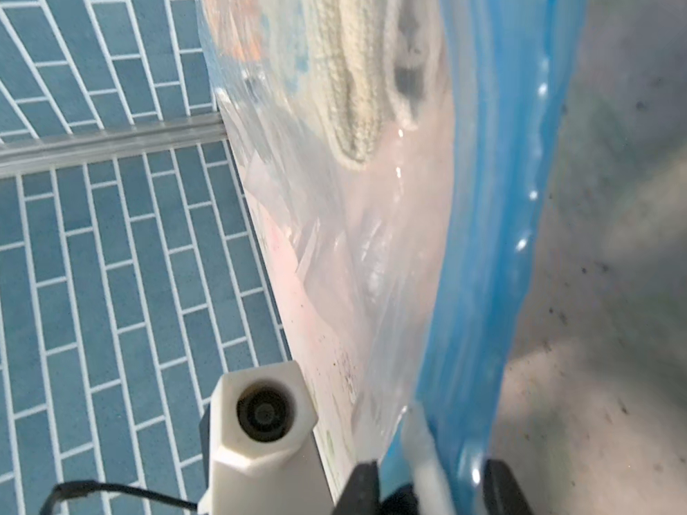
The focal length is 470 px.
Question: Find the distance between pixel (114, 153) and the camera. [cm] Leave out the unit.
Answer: 79.8

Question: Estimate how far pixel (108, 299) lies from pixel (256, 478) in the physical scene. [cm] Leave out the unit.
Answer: 64.7

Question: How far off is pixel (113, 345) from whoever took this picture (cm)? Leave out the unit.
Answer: 72.3

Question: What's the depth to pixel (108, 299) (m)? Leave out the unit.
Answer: 0.740

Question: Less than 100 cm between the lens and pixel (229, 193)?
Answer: Yep.

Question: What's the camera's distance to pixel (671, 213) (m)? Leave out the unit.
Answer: 0.074

